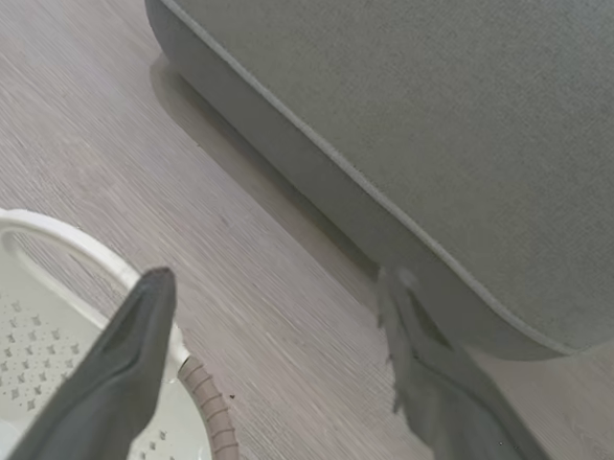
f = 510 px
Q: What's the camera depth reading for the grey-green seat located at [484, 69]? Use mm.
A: 371mm
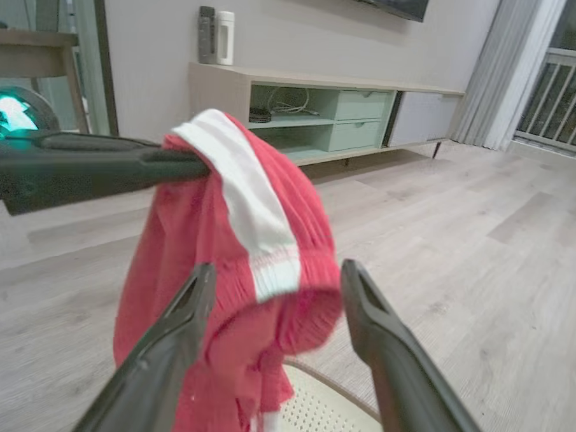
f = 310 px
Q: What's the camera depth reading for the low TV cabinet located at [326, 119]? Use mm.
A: 1606mm
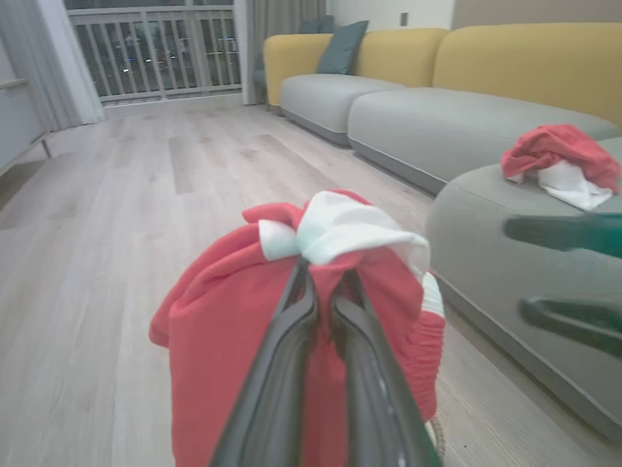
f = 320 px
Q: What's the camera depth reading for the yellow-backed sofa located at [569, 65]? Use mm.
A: 1294mm
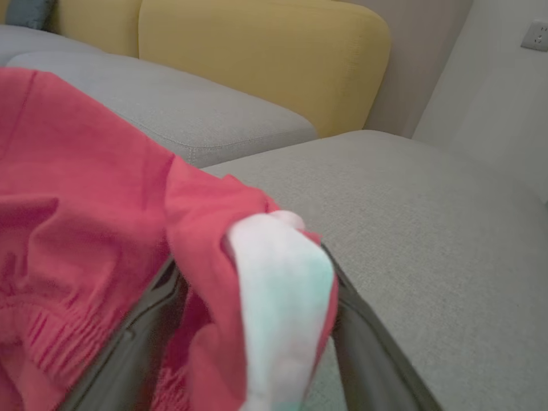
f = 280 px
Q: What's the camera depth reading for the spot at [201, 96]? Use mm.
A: 709mm
